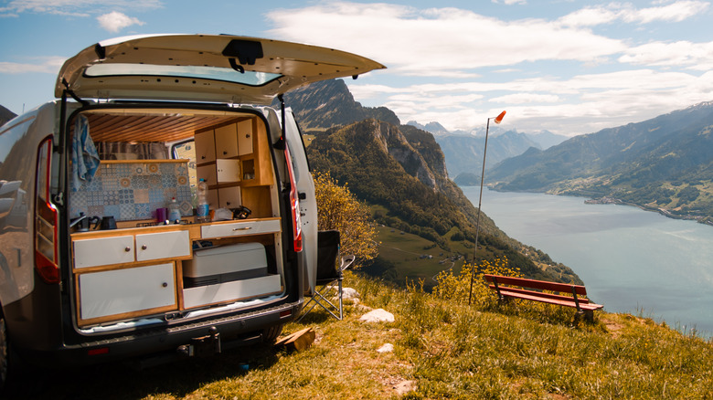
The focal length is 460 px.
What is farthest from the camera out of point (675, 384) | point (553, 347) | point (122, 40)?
point (553, 347)

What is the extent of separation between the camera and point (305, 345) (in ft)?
15.8

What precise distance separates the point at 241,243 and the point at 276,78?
5.55 feet

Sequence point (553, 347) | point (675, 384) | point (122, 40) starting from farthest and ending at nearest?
point (553, 347)
point (675, 384)
point (122, 40)

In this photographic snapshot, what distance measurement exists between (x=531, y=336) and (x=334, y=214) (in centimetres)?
1814

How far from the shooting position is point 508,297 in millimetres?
8547

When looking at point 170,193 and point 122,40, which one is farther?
point 170,193

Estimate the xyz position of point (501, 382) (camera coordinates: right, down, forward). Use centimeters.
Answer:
(121, 152, 384)

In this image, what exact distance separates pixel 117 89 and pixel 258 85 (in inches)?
49.8

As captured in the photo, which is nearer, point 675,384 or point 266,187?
point 675,384

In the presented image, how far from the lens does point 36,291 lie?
128 inches

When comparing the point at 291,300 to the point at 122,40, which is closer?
the point at 122,40

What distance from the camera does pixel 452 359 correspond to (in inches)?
170

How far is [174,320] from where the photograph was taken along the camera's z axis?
3.82 meters

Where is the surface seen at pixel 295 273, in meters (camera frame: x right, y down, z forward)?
(-0.59, 0.71, 4.46)

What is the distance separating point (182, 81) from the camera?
13.7 ft

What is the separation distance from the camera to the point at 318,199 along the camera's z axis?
2261cm

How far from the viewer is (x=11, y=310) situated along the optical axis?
3365 mm

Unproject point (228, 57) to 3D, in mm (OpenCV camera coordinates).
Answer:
(-995, -1108, 3570)

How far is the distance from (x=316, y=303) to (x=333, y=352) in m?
1.53

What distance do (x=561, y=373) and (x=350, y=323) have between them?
2518 millimetres

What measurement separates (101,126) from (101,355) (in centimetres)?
320

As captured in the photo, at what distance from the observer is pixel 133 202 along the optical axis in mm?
4973
